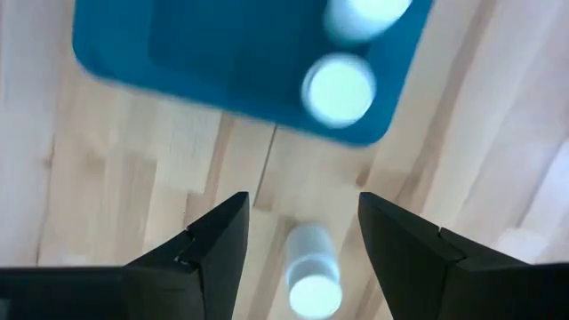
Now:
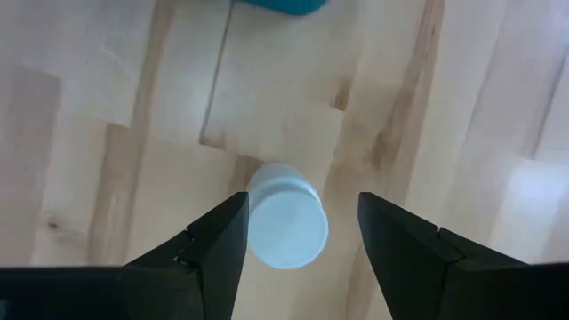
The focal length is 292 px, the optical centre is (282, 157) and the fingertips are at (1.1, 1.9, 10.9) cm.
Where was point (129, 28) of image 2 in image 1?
[203, 128]
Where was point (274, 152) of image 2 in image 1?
[307, 215]
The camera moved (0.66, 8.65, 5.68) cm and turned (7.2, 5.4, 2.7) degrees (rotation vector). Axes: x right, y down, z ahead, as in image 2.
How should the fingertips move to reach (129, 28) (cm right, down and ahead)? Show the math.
Same point in image 1: (203, 128)
Lens distortion: small
Corrected for the turn = (203, 128) rotated by (-7.2, -5.4, -2.7) degrees = (172, 169)
Disparity in y = 169 − 28 = 141 px
Pixels from centre = 169 − 157 = 12 px
Depth = (focal length × move down − pixels from centre × move ahead) ÷ disparity = (292 × 8.65 − 12 × 5.68) ÷ 141 = (2525.8 − 68.16) ÷ 141 = 2457.64 ÷ 141 = 17.4 cm
Right of the camera ≈ -9.3 cm
Down from the camera ≈ -7.8 cm
Offset = (right, down, depth) − fingertips = (-9.3, -7.8, 17.4) − (1.1, 1.9, 10.9) = (-10.4, -9.7, 6.5) cm
Between the fingers? no
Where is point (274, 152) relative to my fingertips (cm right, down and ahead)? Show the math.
Same point in image 1: (307, 215)
Lens distortion: small
Corrected for the turn = (307, 215) rotated by (-7.2, -5.4, -2.7) degrees = (283, 253)
Disparity in y = 253 − 152 = 101 px
Pixels from centre = 253 − 157 = 96 px
Depth = (focal length × move down − pixels from centre × move ahead) ÷ disparity = (292 × 8.65 − 96 × 5.68) ÷ 101 = (2525.8 − 545.28) ÷ 101 = 1980.52 ÷ 101 = 19.6 cm
Right of the camera = (x − centre x) × depth ÷ focal length = (274 − 282) × 19.6 ÷ 292 = -0.5 cm
Down from the camera = (y − centre y) × depth ÷ focal length = (152 − 157) × 19.6 ÷ 292 = -0.3 cm
Offset = (right, down, depth) − fingertips = (-0.5, -0.3, 19.6) − (1.1, 1.9, 10.9) = (-1.6, -2.2, 8.7) cm
Between the fingers? no
